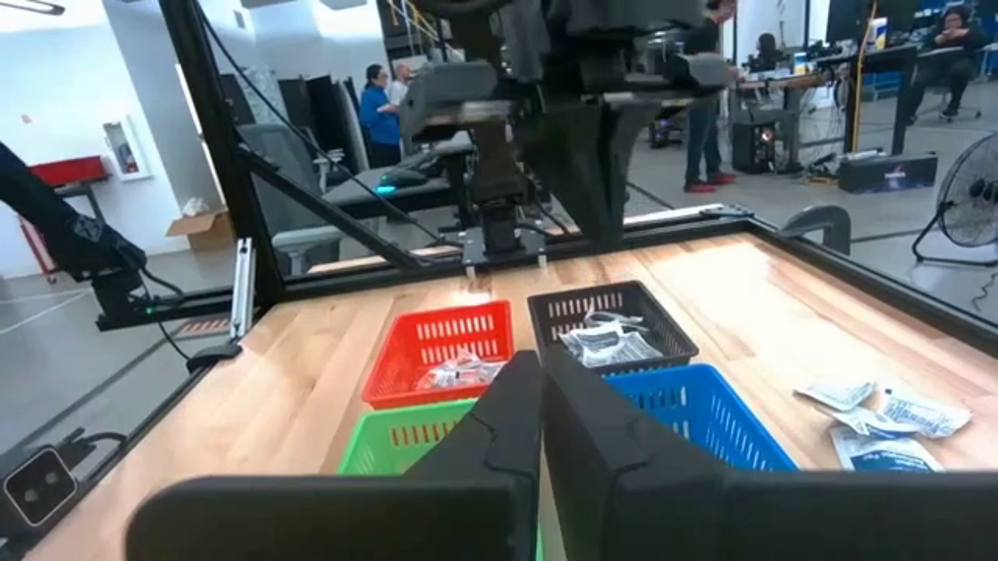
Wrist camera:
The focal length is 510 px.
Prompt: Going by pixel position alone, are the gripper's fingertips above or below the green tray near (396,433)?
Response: above

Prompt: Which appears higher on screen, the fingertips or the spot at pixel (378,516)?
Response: the fingertips

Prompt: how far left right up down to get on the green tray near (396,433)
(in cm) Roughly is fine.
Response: left by 8 centimeters; down by 16 centimeters

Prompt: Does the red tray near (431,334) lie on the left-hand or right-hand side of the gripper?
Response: left

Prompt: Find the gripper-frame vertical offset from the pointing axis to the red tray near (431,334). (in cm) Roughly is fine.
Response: down by 16 centimeters

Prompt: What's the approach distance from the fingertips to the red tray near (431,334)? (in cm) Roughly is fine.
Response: ~35 centimeters

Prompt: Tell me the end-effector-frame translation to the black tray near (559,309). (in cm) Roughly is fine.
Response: right by 5 centimeters; down by 14 centimeters; forward by 35 centimeters

